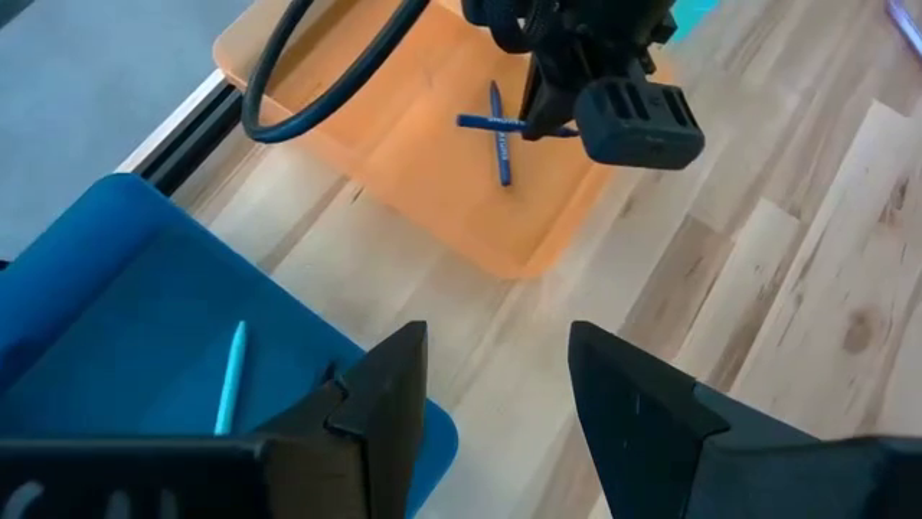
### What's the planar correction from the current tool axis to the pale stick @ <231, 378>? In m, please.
Go 0.161 metres left and 0.116 metres down.

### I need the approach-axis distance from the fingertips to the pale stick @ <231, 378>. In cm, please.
Looks like 15.9 centimetres.

